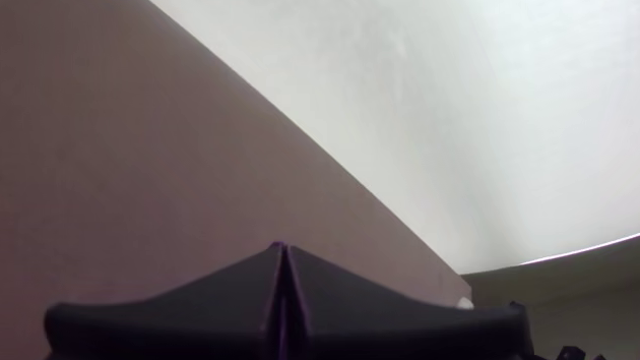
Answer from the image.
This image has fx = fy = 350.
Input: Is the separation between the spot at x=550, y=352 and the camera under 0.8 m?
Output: no
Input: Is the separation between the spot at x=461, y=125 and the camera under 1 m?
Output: yes
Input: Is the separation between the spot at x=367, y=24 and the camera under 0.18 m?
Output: no
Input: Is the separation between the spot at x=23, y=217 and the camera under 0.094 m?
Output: no
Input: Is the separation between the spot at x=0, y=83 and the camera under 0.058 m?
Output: no
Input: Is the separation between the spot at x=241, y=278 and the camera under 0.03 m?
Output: no
